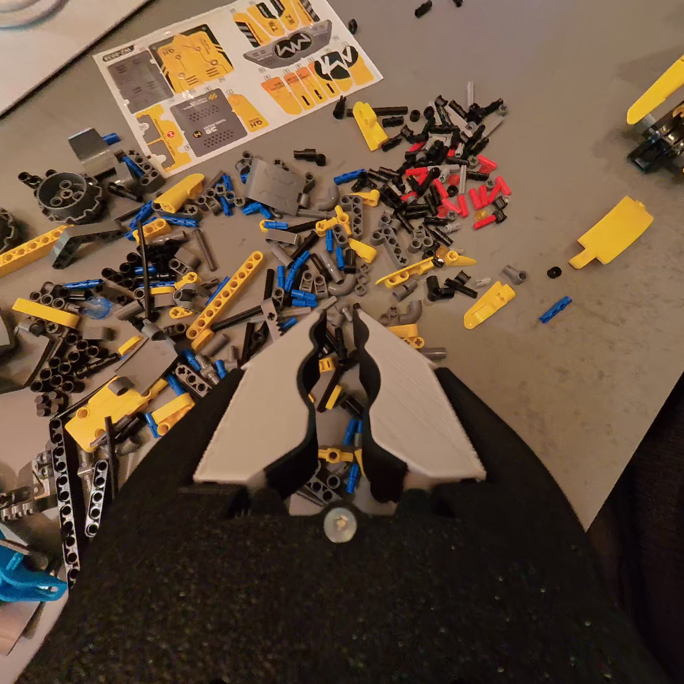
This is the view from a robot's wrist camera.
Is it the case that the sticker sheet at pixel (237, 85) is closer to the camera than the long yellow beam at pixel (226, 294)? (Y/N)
N
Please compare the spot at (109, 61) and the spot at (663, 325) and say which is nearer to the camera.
The spot at (663, 325) is closer.
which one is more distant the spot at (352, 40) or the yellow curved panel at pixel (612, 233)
I'd go with the spot at (352, 40).
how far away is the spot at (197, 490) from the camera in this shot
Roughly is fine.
The camera is 6 cm from the spot at (197, 490).
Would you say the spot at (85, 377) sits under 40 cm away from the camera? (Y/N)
Y
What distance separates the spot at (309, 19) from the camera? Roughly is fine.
Approximately 24 cm.
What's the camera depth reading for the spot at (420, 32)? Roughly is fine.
Somewhere near 24 cm.
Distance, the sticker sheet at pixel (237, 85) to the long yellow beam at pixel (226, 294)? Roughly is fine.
About 17 cm, straight-line.
